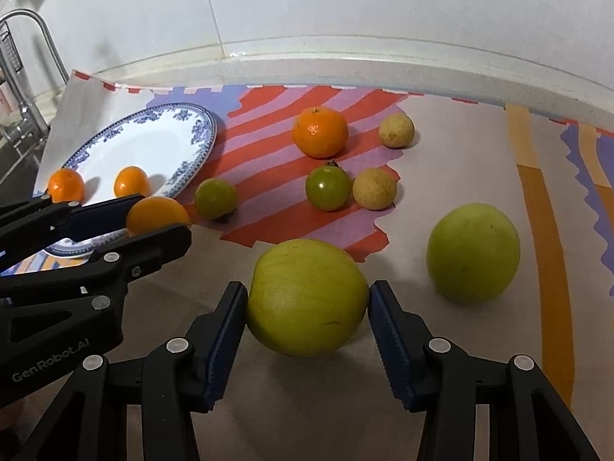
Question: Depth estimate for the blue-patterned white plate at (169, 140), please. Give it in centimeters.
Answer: 28.0 centimeters.

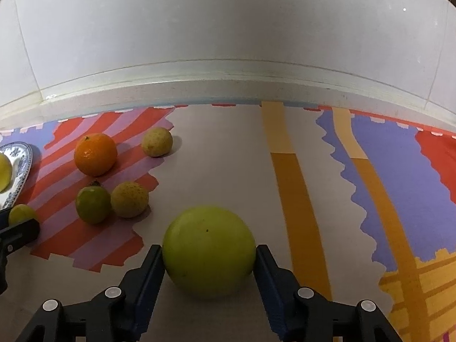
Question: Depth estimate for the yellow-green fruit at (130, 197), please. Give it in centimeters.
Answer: 14.7 centimeters.

